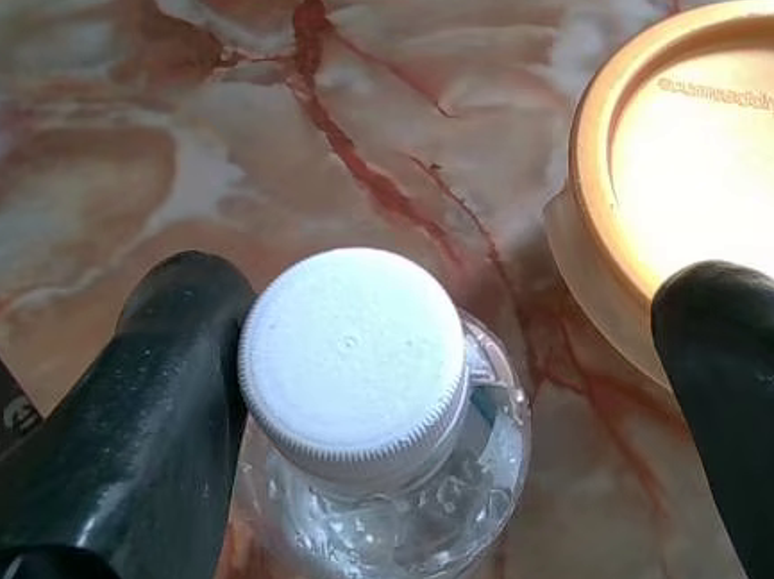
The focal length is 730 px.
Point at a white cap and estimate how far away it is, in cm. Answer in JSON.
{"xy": [351, 349], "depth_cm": 8.7}
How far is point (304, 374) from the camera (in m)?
0.085
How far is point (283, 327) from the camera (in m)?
0.088
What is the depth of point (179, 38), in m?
0.307
